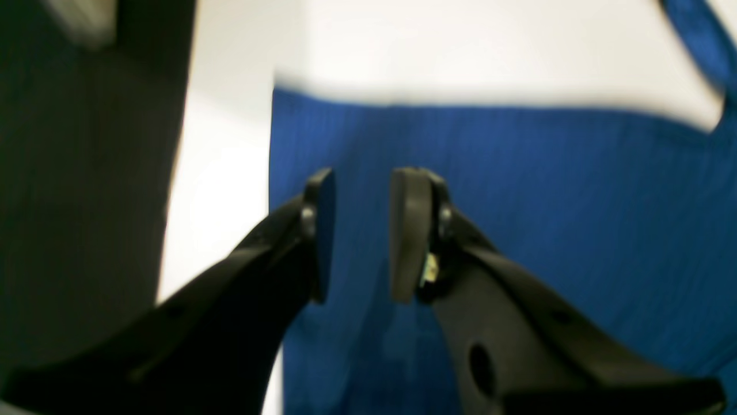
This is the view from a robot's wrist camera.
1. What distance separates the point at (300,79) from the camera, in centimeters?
About 24.9 cm.
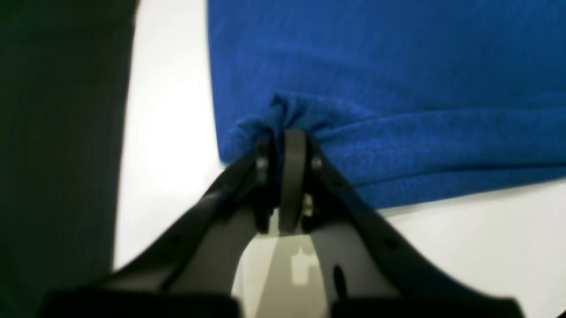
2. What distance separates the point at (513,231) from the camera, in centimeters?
About 19.9 cm.
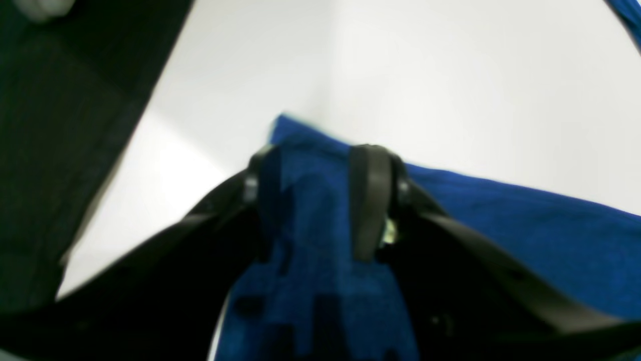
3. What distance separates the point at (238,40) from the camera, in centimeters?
About 15.9 cm.
